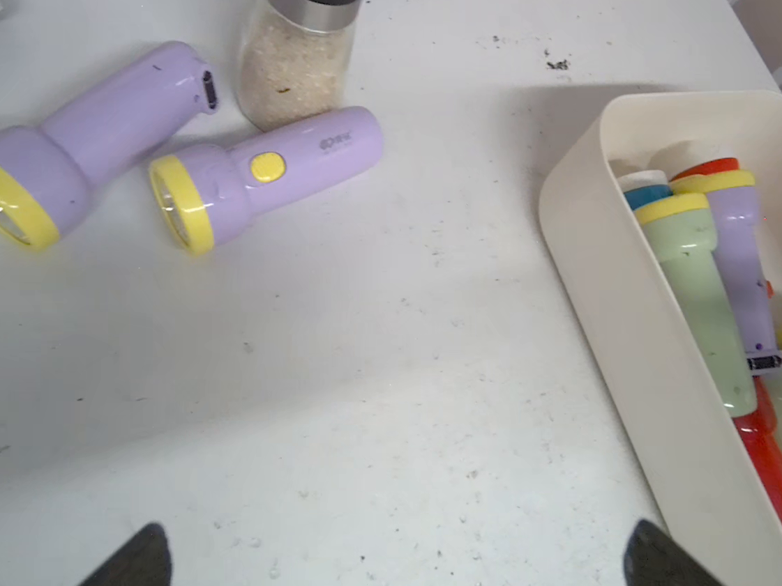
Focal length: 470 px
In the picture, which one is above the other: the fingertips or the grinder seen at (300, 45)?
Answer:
the grinder seen at (300, 45)
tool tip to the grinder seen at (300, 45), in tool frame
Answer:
left by 4.7 centimetres, up by 7.8 centimetres and forward by 19.4 centimetres
